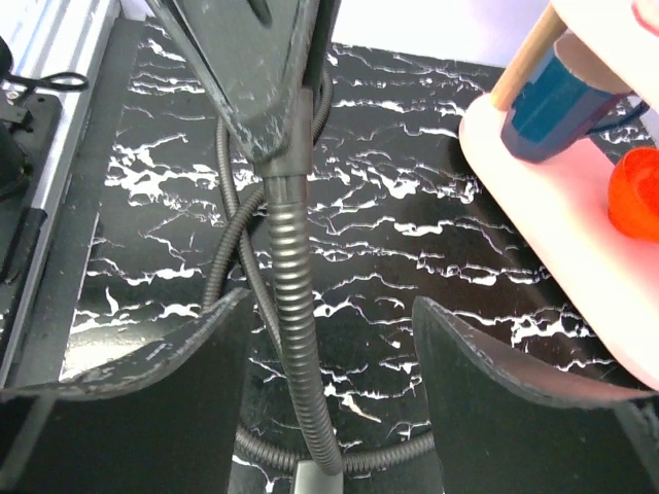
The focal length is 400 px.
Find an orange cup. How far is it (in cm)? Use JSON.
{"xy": [634, 177], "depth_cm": 41.4}
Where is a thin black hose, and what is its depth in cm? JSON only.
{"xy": [357, 463], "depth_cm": 29.7}
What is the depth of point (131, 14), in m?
0.507
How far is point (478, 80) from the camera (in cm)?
56.0
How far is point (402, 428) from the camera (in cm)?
31.6
